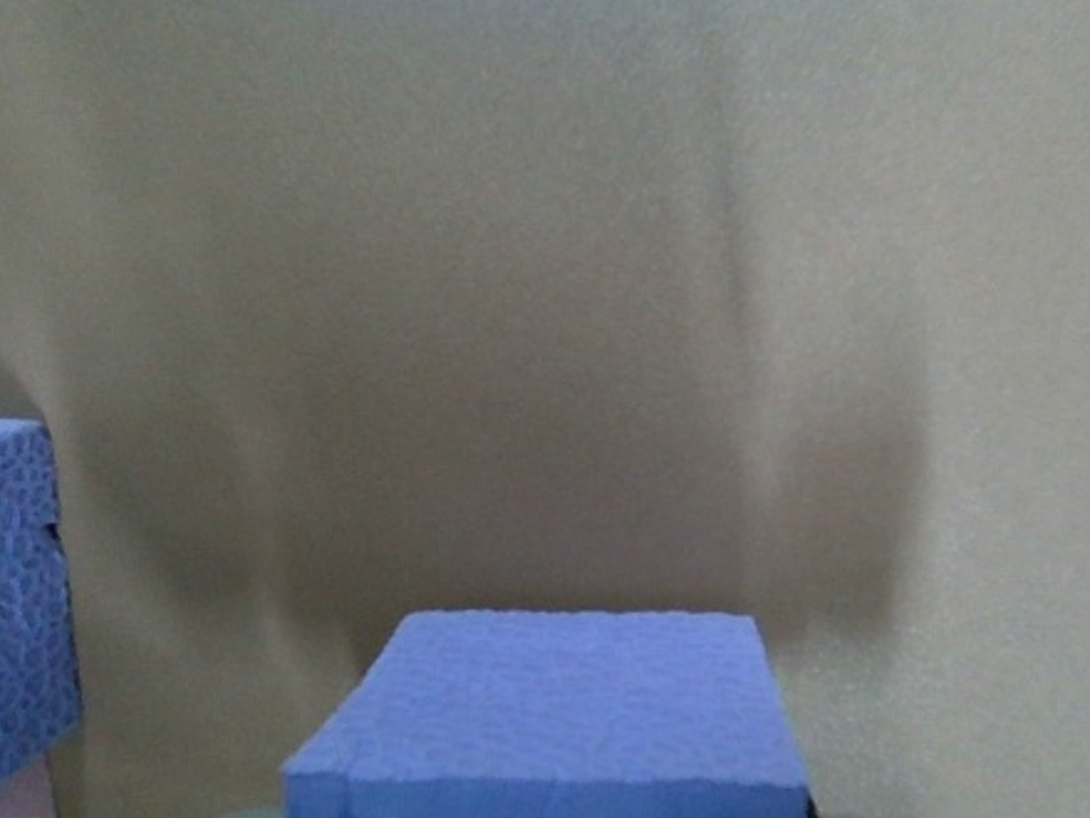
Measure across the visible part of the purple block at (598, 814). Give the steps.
Actual size: about 5.8 cm
Endpoints: (288, 814), (803, 814)
Apparent size = 803 - 288 = 515 px
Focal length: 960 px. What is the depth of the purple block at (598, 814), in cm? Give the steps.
Depth = focal length * actual size / apparent size = 960 * 5.8 / 515 = 10.8 cm
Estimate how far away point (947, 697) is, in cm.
16.8
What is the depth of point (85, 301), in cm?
16.2
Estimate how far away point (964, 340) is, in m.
0.156
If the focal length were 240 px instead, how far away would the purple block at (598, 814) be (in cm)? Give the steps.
Depth = focal length * actual size / apparent size = 240 * 5.8 / 515 = 2.7 cm
